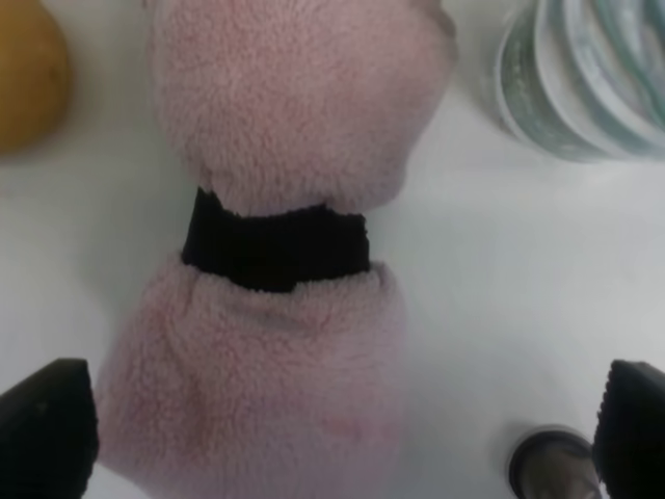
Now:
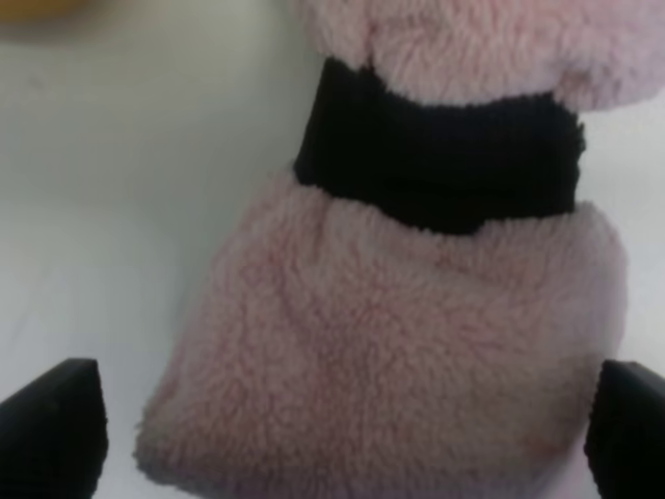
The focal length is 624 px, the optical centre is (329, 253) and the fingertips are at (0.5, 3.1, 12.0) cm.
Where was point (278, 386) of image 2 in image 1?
[163, 395]
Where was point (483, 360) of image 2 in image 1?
[287, 372]
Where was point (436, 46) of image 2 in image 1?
[238, 188]
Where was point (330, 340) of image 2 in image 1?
[194, 366]
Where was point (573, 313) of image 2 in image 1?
[345, 340]
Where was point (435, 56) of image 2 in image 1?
[239, 193]
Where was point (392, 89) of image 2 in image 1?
[224, 208]
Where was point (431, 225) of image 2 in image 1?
[264, 287]
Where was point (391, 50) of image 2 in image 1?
[219, 187]
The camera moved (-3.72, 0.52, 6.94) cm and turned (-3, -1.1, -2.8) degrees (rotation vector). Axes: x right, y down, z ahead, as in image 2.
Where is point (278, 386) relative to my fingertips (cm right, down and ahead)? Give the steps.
Match in image 1: (163, 395)
Lens distortion: small
With the camera's turn undone = (163, 395) rotated by (3, 1.1, 2.8) degrees = (172, 353)
Disparity in x = 172 − 278 = -106 px
Pixels from centre = 172 − 329 = -157 px
Depth = (focal length × move right − pixels from centre × move ahead) / disparity = (624 × (-3.72) − (-157) × 6.94) / (-106) = (-2321.28 − (-1089.58)) / (-106) = -1231.7 / (-106) = 11.6 cm
Right of the camera = (x − centre x) × depth / focal length = (278 − 329) × 11.6 / 624 = -0.9 cm
Down from the camera = (y − centre y) × depth / focal length = (386 − 253) × 11.6 / 624 = 2.5 cm
From the fingertips = (right, down, depth) − fingertips = (-0.9, 2.5, 11.6) − (0.5, 3.1, 12.0) = (-1.4, -0.6, -0.4) cm
Is that point where the fingertips would close? yes
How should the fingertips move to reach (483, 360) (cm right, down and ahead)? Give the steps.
Match in image 1: (287, 372)
Lens distortion: small
With the camera's turn undone = (287, 372) rotated by (3, 1.1, 2.8) degrees = (294, 336)
Disparity in x = 294 − 483 = -189 px
Pixels from centre = 294 − 329 = -35 px
Depth = (focal length × move right − pixels from centre × move ahead) / disparity = (624 × (-3.72) − (-35) × 6.94) / (-189) = (-2321.28 − (-242.9)) / (-189) = -2078.38 / (-189) = 11.0 cm
Right of the camera = (x − centre x) × depth / focal length = (483 − 329) × 11.0 / 624 = 2.7 cm
Down from the camera = (y − centre y) × depth / focal length = (360 − 253) × 11.0 / 624 = 1.9 cm
From the fingertips = (right, down, depth) − fingertips = (2.7, 1.9, 11.0) − (0.5, 3.1, 12.0) = (2.2, -1.2, -1.0) cm
Is that point where the fingertips would close? maybe
